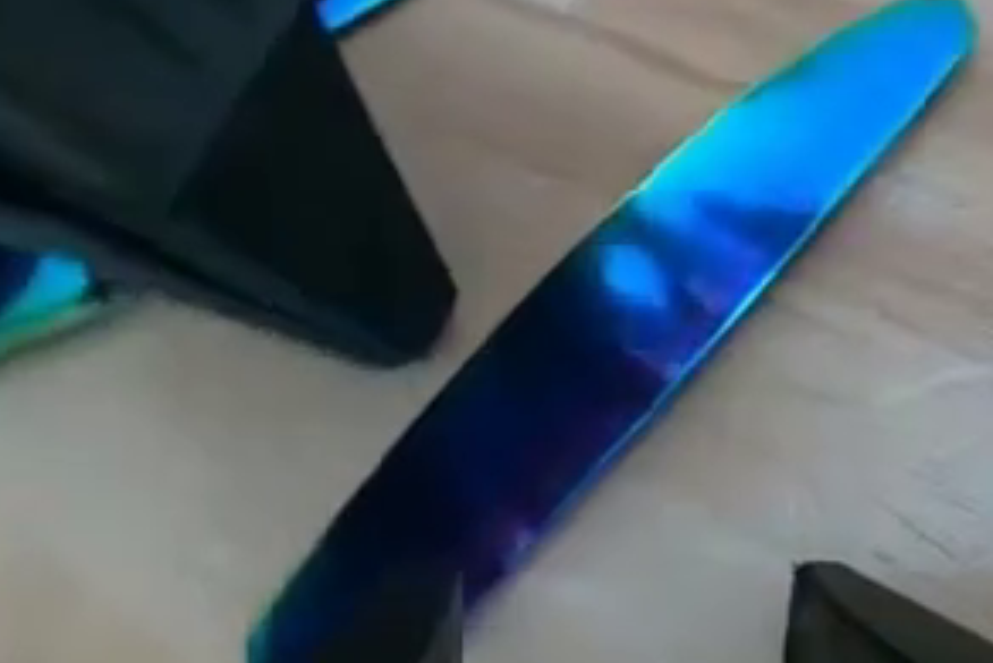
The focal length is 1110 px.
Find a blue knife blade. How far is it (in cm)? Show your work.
Location: (627, 321)
Opposite edges: (542, 282), (673, 401)
Size in the image = √((673 - 542)² + (401 - 282)²) = 177 px
Physical size ≈ 2.0 cm
Distance = focal length · physical size / size in the image = 1110 · 2.0 / 177 = 12.5 cm
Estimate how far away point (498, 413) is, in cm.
12.3
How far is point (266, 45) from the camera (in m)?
0.112
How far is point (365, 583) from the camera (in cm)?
12.4
